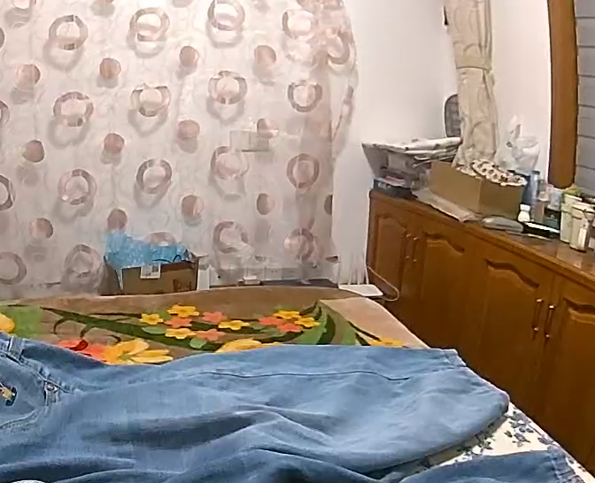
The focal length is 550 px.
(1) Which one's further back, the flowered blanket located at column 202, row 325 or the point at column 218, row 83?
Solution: The point at column 218, row 83.
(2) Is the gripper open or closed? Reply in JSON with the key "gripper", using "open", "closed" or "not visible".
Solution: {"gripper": "not visible"}
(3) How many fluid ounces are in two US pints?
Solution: Two US pints contain 32 US fluid ounces.
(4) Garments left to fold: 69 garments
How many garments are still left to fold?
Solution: There are 69 garments left to fold.
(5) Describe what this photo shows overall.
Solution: The photo shows a room with denim clothing laid out on a bed that has a brightly flowered blanket. Behind the bed hangs a pale curtain patterned with rings and dots. A brown wooden cabinet along the right side has boxes, papers and bottles on top.
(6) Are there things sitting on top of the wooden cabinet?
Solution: Yes, there are several things on top of the cabinet.
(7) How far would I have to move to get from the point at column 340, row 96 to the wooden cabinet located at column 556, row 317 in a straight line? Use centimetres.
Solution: Roughly 128 cm.
